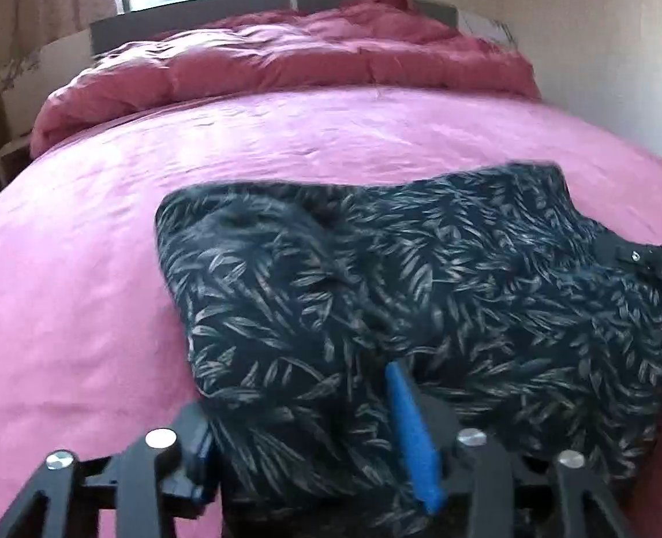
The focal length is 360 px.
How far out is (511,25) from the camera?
1.676 m

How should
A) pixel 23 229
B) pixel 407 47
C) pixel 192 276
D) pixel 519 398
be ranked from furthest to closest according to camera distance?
pixel 407 47
pixel 23 229
pixel 192 276
pixel 519 398

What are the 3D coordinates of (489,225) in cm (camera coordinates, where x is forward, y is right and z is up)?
(17.9, 8.6, 2.4)

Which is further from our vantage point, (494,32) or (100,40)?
(494,32)

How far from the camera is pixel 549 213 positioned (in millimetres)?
190

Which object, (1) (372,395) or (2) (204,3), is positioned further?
(2) (204,3)

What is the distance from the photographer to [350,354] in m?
0.111

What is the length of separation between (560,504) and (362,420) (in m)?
0.065

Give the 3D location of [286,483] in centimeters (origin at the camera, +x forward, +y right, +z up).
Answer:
(8.1, -1.1, -5.6)

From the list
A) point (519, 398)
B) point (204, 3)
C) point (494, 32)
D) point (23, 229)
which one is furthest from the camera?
point (494, 32)

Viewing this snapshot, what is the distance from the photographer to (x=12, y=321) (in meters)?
0.190

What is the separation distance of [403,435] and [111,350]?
0.572 feet

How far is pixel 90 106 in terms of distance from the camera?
707 mm

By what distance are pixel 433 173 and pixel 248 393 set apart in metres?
0.339

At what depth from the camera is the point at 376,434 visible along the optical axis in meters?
0.098

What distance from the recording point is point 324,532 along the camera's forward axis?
78 mm

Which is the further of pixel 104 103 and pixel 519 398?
pixel 104 103

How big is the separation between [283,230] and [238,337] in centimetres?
6.2

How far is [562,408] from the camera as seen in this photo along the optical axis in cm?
9.6

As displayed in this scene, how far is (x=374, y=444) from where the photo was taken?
0.312 feet

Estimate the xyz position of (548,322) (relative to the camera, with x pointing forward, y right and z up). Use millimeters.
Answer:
(126, 89, -21)

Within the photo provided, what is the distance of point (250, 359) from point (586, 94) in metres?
2.153

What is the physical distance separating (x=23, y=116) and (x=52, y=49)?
349 millimetres
